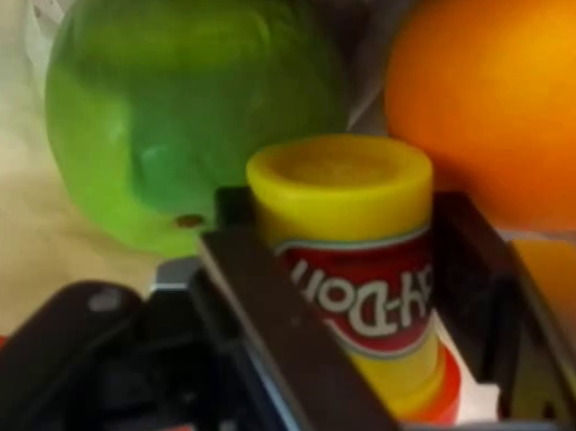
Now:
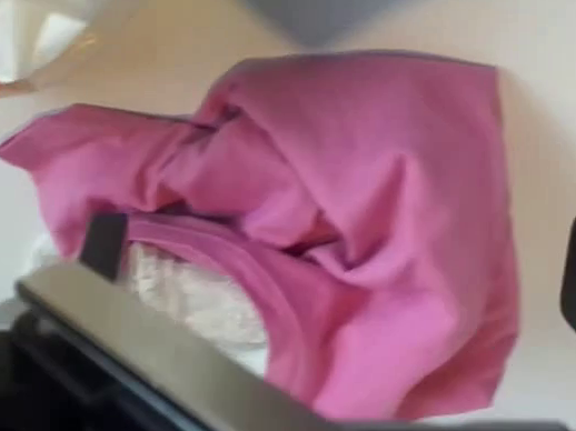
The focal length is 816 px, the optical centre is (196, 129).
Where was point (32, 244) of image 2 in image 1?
out of view
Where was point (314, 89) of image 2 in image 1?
out of view
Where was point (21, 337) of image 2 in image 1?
on the gripper
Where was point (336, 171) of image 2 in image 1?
out of view
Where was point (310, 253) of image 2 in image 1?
out of view
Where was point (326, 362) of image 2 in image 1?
out of view
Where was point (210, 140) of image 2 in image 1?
out of view
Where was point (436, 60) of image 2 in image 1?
out of view
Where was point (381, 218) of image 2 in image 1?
out of view
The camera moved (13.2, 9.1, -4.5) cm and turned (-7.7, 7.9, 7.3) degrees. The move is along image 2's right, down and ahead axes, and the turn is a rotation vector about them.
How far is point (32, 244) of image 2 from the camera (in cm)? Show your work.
In image 1: out of view, so can't triangulate
Estimated depth ≈ 47.7 cm
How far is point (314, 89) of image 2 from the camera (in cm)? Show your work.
In image 1: out of view, so can't triangulate
Estimated depth ≈ 32.5 cm
